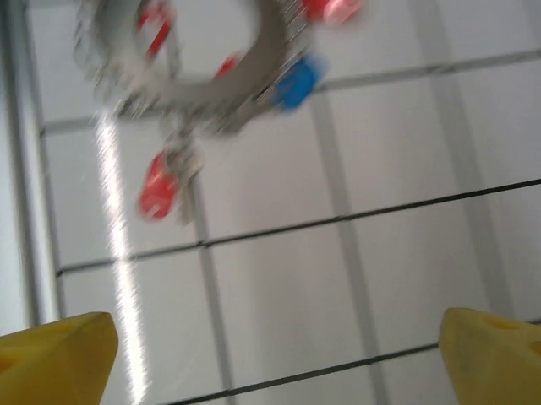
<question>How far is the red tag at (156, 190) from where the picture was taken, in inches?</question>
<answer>9.1 in</answer>
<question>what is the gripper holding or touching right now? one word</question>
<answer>nothing</answer>
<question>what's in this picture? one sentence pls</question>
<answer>A blurry view of a grey ring with red and blue tags and what look like keys around it, over white tiles with dark grout lines, with two yellow gripper fingers at the bottom corners.</answer>
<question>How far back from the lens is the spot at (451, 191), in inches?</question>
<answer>9.6 in</answer>
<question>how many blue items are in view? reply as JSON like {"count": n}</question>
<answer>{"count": 1}</answer>
